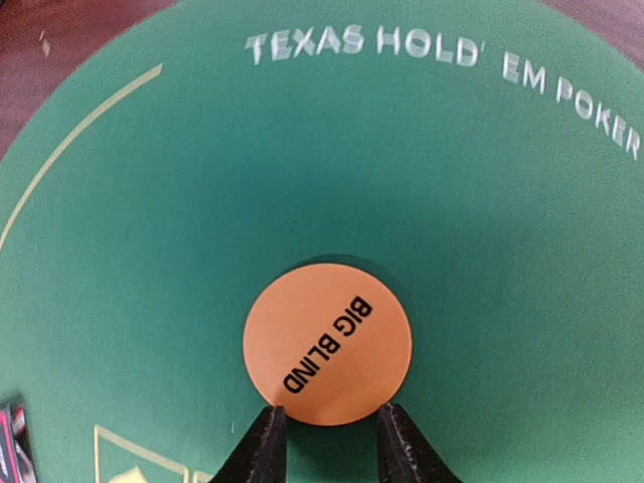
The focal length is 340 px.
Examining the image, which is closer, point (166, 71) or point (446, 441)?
point (446, 441)

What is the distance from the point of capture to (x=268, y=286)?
10.1cm

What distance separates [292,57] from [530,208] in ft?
0.320

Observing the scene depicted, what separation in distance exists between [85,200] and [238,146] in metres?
0.067

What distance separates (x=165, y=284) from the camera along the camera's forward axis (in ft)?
0.338

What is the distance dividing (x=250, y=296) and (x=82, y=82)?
129 millimetres

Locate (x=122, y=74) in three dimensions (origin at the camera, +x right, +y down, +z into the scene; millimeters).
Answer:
(-88, -70, 116)

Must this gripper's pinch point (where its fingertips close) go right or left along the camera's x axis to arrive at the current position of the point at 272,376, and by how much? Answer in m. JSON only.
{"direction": "left", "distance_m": 0.017}

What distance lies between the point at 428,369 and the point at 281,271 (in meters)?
0.054

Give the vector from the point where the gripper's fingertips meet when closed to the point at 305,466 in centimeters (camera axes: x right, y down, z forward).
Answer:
(-0.9, 1.8, 0.1)

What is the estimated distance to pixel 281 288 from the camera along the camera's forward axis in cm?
9.6

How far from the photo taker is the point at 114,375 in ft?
0.330

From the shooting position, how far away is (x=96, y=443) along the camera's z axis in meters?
0.097

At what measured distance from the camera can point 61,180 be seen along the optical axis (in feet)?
0.368

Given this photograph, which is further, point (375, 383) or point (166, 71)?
point (166, 71)

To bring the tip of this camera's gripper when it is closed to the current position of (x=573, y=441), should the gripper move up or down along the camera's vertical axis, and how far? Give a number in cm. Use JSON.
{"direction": "down", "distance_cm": 1.9}

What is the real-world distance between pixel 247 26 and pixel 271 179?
0.067 m

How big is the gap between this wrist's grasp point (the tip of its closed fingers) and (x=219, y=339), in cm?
4.3

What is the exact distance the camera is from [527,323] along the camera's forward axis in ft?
0.309

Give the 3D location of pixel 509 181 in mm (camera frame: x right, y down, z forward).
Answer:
(60, -19, 100)

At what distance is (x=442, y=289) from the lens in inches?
3.84

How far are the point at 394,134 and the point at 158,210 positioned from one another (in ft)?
0.271

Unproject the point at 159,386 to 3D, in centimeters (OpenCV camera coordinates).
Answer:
(-5.7, 5.0, 9.9)

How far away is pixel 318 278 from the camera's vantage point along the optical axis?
95mm
